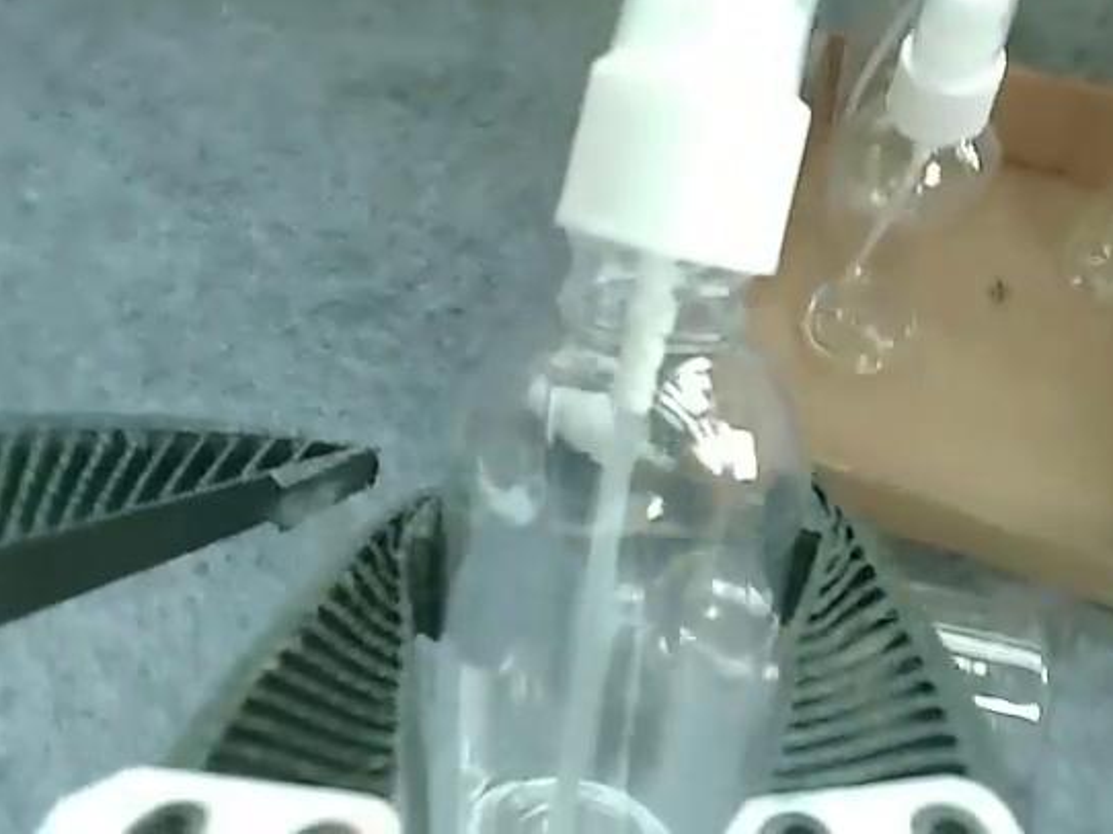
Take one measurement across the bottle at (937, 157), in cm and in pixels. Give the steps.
Real span ≈ 3.6 cm
Endpoints: (853, 115), (984, 181)
Apparent span = √((984 - 853)² + (181 - 115)²) = 147 px
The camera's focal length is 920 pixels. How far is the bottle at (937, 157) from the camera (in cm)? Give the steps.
Depth = focal length · real span / apparent span = 920 · 3.6 / 147 = 22.5 cm
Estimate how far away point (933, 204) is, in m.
0.224
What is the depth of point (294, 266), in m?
0.323
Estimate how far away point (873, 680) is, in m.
0.091
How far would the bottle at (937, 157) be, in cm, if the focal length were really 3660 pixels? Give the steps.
Depth = focal length · real span / apparent span = 3660 · 3.6 / 147 = 89.6 cm
